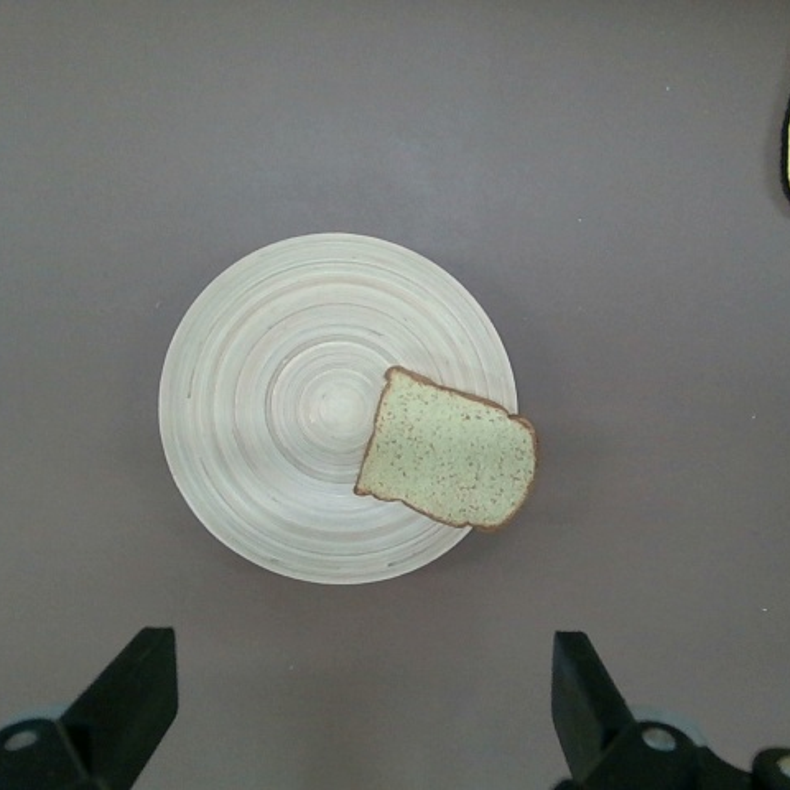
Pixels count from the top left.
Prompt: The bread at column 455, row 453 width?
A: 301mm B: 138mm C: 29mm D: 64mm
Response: B

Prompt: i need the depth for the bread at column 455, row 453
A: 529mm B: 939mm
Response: A

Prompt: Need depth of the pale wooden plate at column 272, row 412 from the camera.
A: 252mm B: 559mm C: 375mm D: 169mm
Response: B

